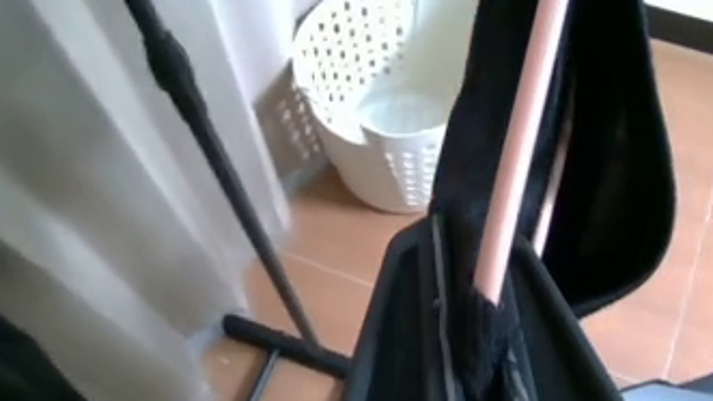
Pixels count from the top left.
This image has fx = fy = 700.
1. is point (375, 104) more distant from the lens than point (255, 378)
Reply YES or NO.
YES
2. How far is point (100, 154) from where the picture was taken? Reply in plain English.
Looks like 0.85 metres.
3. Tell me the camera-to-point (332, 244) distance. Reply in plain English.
It's roughly 1.44 metres from the lens.
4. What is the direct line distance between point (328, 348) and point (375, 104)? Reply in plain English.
They're about 0.56 metres apart.
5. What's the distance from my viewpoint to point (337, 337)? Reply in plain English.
Maybe 1.33 metres.
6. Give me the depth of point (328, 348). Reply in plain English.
Its depth is about 1.32 metres.
